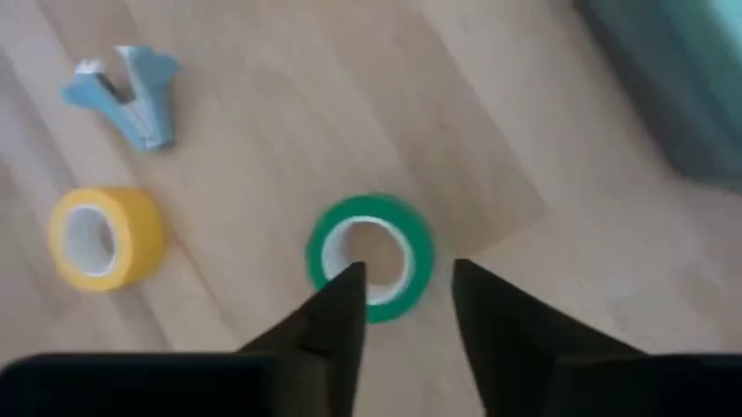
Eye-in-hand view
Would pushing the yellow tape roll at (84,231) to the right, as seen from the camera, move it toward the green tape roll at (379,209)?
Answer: yes
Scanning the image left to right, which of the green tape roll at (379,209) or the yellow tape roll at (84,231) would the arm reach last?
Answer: the green tape roll
